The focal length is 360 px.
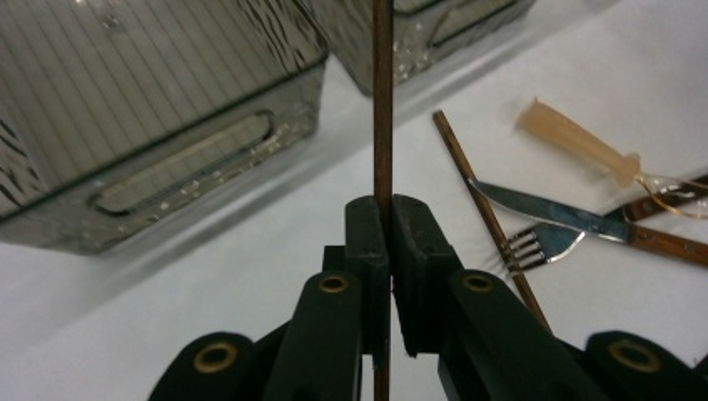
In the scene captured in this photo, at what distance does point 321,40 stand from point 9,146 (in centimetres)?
17.7

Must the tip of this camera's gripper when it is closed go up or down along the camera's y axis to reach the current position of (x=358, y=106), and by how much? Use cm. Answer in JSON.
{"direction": "up", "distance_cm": 6.9}

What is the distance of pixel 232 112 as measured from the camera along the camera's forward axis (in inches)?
5.78

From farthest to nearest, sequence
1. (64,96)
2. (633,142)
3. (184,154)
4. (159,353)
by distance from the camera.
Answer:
1. (633,142)
2. (64,96)
3. (159,353)
4. (184,154)

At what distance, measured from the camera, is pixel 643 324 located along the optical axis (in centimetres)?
22.2

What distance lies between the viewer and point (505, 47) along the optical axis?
0.856ft

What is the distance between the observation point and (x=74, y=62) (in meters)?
0.218

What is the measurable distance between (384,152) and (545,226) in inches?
7.03

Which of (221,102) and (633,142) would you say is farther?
(633,142)

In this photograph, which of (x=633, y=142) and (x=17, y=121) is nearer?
(x=17, y=121)

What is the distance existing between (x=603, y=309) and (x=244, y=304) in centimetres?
21.5

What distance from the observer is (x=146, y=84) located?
22.0 cm

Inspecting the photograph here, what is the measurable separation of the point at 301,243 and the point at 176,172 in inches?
3.08

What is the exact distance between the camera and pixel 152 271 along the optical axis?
0.198 m

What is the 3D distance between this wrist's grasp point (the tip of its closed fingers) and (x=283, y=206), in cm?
11.4

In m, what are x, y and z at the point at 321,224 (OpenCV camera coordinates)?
(-0.019, 0.014, 0.215)

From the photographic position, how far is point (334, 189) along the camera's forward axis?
0.221 metres

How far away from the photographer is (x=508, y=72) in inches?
10.08

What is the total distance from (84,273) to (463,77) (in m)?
0.260

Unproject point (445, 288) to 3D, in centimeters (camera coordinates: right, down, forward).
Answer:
(1.8, 1.7, 7.0)

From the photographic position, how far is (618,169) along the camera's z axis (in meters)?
0.228

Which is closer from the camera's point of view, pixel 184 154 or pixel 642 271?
pixel 184 154

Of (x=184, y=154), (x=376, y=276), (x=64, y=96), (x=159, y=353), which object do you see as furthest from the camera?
(x=64, y=96)

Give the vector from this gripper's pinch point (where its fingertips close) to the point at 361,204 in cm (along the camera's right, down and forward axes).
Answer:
(-0.8, -0.7, -2.0)

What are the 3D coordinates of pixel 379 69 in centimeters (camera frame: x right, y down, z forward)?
(0.6, -3.3, 8.9)

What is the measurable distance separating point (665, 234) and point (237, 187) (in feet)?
0.882

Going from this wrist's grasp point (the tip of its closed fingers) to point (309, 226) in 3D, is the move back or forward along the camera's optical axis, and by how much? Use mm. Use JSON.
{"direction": "forward", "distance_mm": 101}
